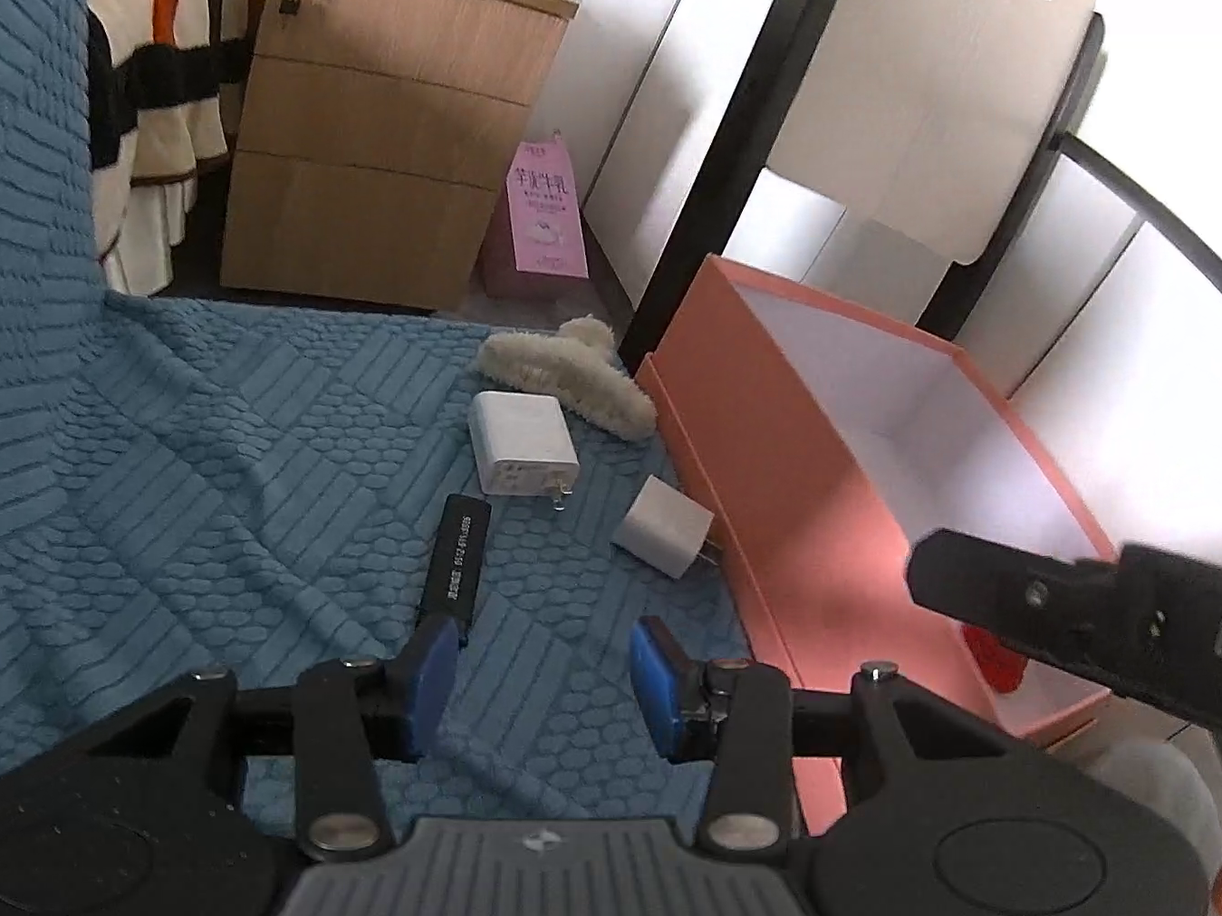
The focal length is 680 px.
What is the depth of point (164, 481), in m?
0.308
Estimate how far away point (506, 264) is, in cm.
124.1
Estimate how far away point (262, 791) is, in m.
0.227
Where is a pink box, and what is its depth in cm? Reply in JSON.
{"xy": [737, 467], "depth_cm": 37.8}
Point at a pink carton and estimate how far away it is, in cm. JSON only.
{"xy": [543, 217], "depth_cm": 126.1}
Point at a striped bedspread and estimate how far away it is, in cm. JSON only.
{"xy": [167, 68], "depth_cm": 52.0}
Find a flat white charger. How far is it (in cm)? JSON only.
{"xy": [522, 444], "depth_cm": 36.7}
